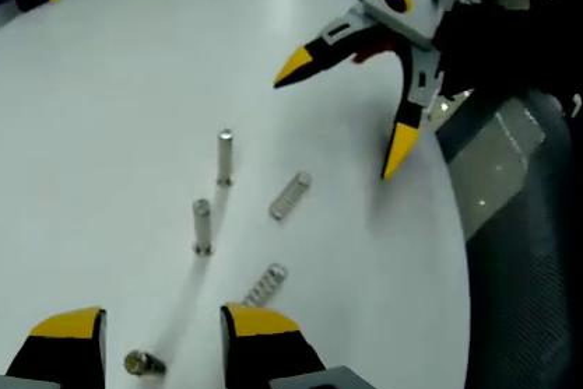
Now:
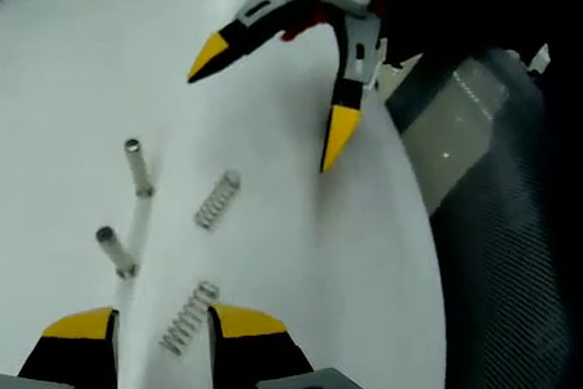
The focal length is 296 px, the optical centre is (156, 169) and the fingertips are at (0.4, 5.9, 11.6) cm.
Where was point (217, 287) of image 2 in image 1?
[286, 271]
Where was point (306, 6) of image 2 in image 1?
[379, 33]
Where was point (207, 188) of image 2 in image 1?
[281, 184]
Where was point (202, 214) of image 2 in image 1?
[275, 207]
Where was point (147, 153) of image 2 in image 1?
[234, 144]
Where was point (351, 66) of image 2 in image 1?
[414, 90]
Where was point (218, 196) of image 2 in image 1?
[290, 193]
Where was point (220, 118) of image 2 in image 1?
[293, 124]
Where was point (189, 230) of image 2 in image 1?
[263, 219]
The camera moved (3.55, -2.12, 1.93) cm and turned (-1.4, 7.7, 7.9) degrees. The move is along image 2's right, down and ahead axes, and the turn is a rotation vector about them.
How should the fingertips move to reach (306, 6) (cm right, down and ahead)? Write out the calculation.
Match in image 1: (379, 33)
Lens distortion: too large to triangulate
Depth by eye ≈ 20.5 cm
Right of the camera ≈ 13.1 cm
Down from the camera ≈ -14.2 cm
Offset = (right, down, depth) - fingertips = (13.1, -14.2, 20.5) - (0.4, 5.9, 11.6) = (12.7, -20.1, 8.9) cm
Would closing now pinch that exact spot? no
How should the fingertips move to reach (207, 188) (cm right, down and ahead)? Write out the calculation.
Match in image 1: (281, 184)
Lens distortion: too large to triangulate
Depth by eye ≈ 24.9 cm
Right of the camera = (x - centre x) × depth / focal length = (207 - 156) × 24.9 / 296 = 4.3 cm
Down from the camera = (y - centre y) × depth / focal length = (188 - 169) × 24.9 / 296 = 1.6 cm
Offset = (right, down, depth) - fingertips = (4.3, 1.6, 24.9) - (0.4, 5.9, 11.6) = (3.9, -4.3, 13.3) cm
Would closing now pinch that exact spot? no
